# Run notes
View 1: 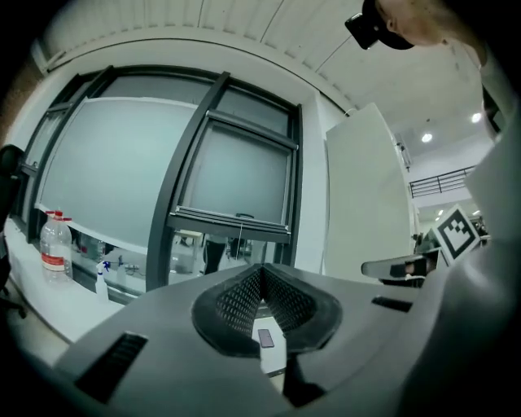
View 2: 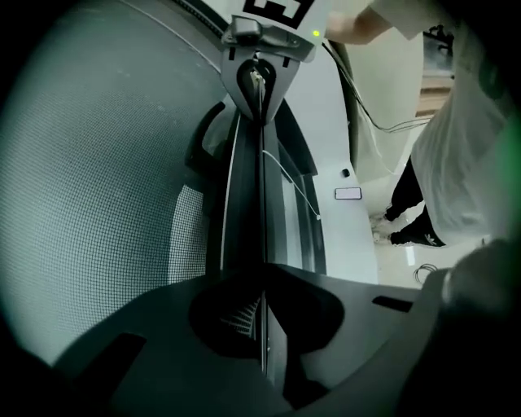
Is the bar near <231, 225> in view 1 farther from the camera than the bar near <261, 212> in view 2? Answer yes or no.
Yes
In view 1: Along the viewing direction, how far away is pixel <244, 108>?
Around 1.095 m
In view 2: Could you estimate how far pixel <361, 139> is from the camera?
Around 0.537 m
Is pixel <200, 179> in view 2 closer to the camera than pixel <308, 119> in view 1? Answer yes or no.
Yes
